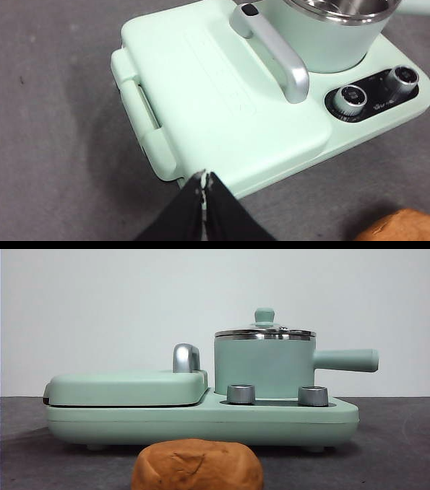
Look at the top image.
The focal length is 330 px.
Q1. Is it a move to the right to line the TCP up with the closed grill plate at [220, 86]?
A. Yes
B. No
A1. A

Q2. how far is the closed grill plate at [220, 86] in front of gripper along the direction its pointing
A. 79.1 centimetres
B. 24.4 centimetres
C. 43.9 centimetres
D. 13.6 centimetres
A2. B

